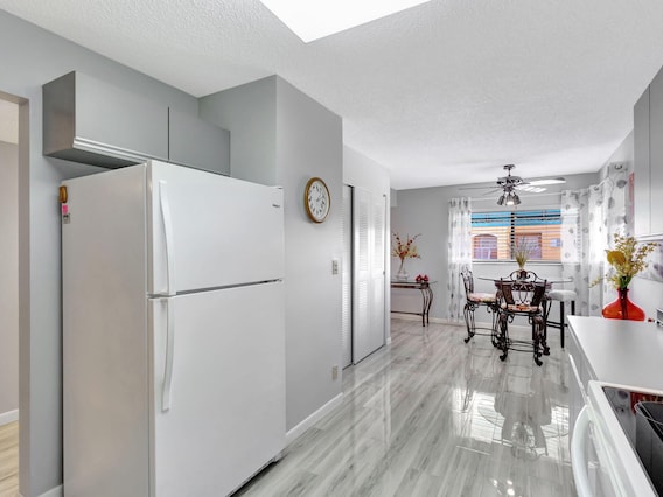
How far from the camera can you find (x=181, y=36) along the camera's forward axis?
198 centimetres

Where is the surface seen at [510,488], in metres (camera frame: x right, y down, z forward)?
(1.01, 1.35, 1.98)

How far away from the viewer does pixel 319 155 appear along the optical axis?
9.40 ft

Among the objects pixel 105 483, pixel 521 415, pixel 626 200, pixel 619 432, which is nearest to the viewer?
pixel 619 432

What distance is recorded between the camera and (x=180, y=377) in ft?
5.40

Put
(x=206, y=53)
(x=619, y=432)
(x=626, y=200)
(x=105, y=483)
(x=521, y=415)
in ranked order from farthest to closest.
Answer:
(x=626, y=200) > (x=521, y=415) > (x=206, y=53) > (x=105, y=483) > (x=619, y=432)

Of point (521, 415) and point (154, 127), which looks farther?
point (521, 415)

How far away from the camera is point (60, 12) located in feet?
5.91

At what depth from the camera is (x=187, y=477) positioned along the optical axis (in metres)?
1.67

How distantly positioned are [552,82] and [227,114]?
90.5 inches

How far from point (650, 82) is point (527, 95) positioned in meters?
0.72

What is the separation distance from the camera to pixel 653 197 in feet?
6.47

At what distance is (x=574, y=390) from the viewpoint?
6.12 ft

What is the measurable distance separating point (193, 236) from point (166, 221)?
166mm

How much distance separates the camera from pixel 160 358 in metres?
1.57

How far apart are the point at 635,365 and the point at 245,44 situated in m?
2.39

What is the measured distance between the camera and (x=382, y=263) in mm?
4989

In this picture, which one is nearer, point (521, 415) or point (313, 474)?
point (313, 474)

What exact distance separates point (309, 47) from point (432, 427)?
273cm

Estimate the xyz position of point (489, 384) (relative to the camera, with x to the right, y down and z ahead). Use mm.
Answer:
(1582, 1358, 3507)

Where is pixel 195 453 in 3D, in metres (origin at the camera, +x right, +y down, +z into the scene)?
(-0.64, 0.97, 1.71)

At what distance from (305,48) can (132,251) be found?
1.45 m

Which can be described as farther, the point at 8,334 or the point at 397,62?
the point at 8,334
